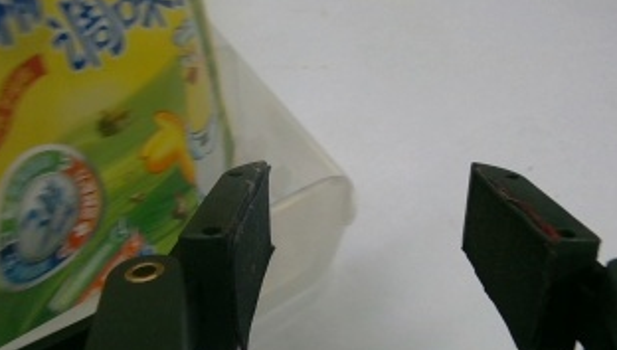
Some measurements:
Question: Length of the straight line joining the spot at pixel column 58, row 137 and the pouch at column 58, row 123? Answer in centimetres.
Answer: 0.4 cm

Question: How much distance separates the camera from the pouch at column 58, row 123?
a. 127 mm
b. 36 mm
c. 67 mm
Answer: a

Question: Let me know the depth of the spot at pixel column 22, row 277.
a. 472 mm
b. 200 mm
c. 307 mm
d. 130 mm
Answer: d

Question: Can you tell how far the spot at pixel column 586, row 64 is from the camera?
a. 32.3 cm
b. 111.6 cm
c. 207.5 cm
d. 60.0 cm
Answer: a

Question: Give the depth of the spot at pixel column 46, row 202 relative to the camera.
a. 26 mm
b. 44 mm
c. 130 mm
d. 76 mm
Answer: c

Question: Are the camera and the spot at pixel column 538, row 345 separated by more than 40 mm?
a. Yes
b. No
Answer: a

